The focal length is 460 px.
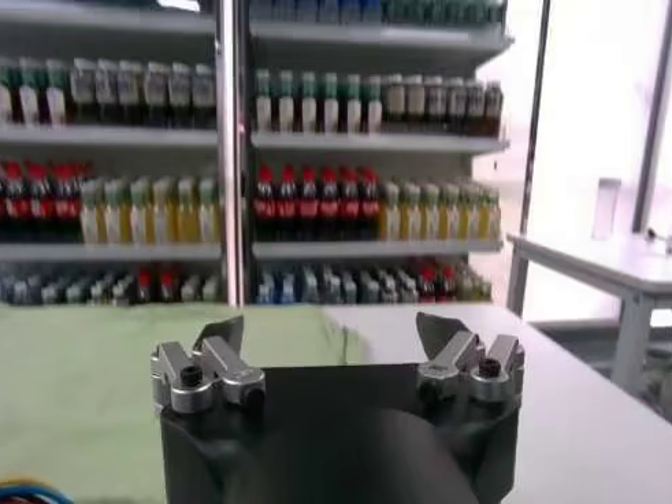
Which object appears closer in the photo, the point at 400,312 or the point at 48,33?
the point at 400,312

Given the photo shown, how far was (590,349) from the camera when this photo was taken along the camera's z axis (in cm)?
238.1

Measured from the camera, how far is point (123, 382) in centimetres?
48.1

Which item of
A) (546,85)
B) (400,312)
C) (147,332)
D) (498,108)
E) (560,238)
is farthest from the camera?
(546,85)

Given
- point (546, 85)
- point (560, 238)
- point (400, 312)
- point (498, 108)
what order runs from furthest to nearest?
1. point (546, 85)
2. point (498, 108)
3. point (560, 238)
4. point (400, 312)

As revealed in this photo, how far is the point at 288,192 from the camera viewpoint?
1499mm

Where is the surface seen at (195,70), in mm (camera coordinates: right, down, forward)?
(-442, -568, 1430)

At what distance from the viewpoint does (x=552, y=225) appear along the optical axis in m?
2.29

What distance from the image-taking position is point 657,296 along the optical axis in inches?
36.93

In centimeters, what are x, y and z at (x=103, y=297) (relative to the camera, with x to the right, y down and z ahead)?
(-75.2, 14.8, 146.7)

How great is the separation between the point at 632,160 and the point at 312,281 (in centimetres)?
181.1

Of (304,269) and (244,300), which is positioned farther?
(304,269)

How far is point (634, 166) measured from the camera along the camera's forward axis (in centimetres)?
226.2

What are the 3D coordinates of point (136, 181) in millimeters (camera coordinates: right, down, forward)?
(-653, -230, 1489)

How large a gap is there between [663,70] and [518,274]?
60.03 inches

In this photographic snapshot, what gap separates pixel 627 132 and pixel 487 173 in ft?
3.05

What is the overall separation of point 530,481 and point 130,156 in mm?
1700

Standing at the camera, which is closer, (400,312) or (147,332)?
(147,332)

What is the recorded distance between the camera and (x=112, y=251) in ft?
4.65

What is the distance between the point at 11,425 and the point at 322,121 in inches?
49.93

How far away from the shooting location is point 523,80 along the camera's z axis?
6.790 feet

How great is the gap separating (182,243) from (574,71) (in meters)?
1.91

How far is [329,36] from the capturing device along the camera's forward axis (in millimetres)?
1465
